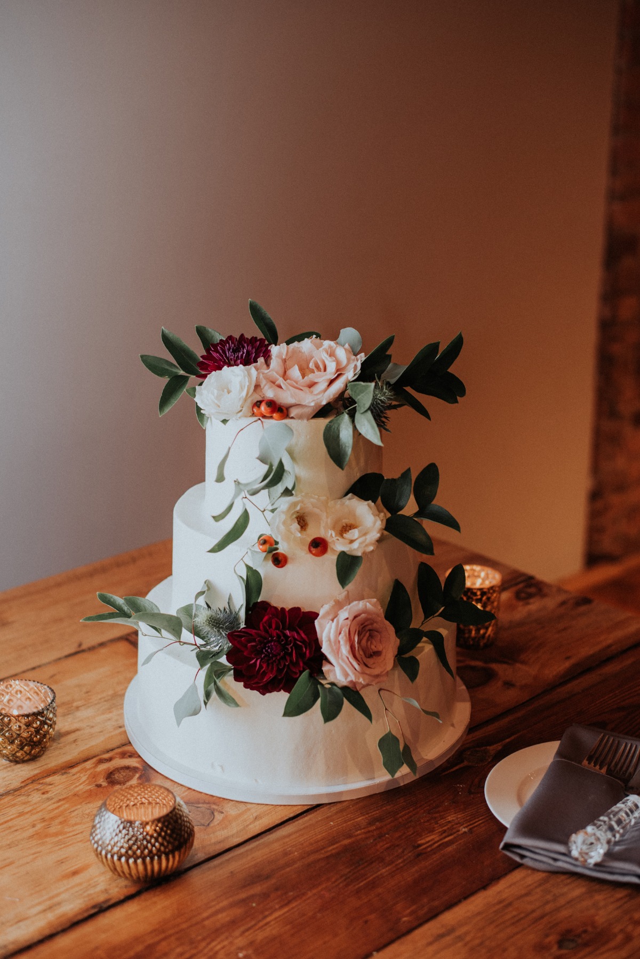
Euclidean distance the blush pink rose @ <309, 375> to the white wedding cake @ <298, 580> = 16.9 centimetres.
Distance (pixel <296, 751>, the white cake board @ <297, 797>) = 3.8 centimetres.
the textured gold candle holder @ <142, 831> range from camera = 101.0 centimetres.
